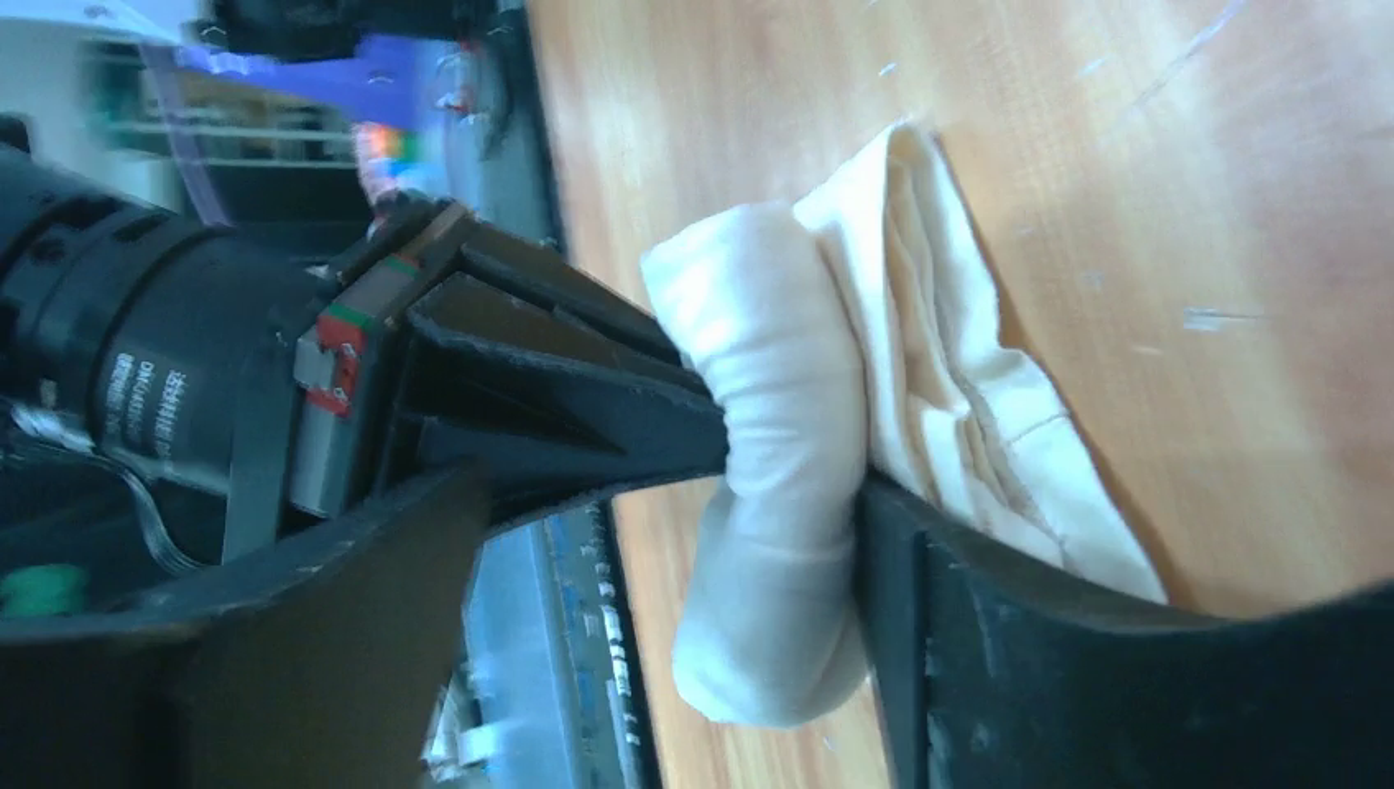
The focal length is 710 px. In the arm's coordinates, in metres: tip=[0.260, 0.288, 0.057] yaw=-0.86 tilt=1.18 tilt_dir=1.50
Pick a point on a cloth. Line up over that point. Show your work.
Cloth: at (826, 295)
Spot straight below the gripper: (705, 468)
Offset right in the image ≈ 0.027 m
Offset up in the image ≈ 0.037 m
Image right, in the arm's axes = (cos(yaw), sin(yaw)) = (cos(-0.86), sin(-0.86)) = (0.652, -0.758)
Image up, in the arm's axes = (-sin(yaw), cos(yaw)) = (0.758, 0.652)
Move = offset right * image right + offset up * image up = 0.027 * (0.652, -0.758) + 0.037 * (0.758, 0.652) = (0.046, 0.004) m
New position = tip + move = (0.260, 0.288) + (0.046, 0.004) = (0.306, 0.292) m
Distance to move = sqrt(0.046^2 + 0.004^2) = 0.046 m
Already lined up (within 0.02 m)? 0.046 >= 0.02, so no
